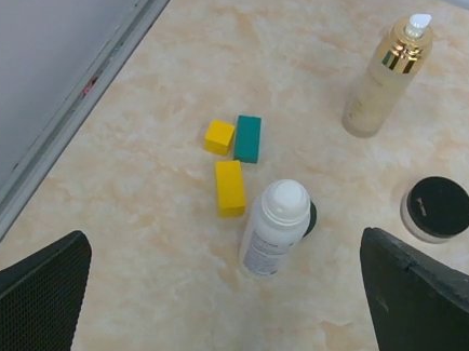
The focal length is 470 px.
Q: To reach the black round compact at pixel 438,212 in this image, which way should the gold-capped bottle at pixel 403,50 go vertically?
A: down
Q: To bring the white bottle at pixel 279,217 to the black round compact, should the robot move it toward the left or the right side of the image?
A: right
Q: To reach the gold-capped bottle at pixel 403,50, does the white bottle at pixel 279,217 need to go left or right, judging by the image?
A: right
